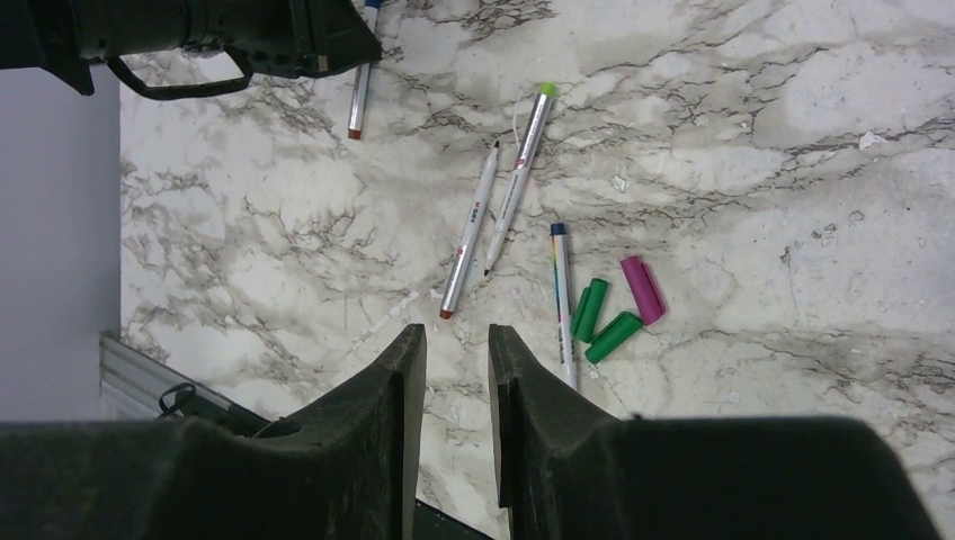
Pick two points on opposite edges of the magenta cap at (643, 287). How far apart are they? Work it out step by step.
Physical size ≈ 4.0 cm
Opposite edges: (631, 256), (656, 320)
Size in pixels = √((656 - 631)² + (320 - 256)²) = 69 px
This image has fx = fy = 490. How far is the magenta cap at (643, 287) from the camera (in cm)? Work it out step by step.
Depth = focal length · physical size / size in pixels = 490 · 4.0 / 69 = 28.4 cm
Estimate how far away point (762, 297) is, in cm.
26.7
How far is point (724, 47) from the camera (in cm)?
26.4
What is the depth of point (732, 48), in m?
0.262
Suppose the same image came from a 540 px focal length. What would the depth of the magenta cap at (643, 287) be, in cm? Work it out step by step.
Depth = focal length · physical size / size in pixels = 540 · 4.0 / 69 = 31.3 cm
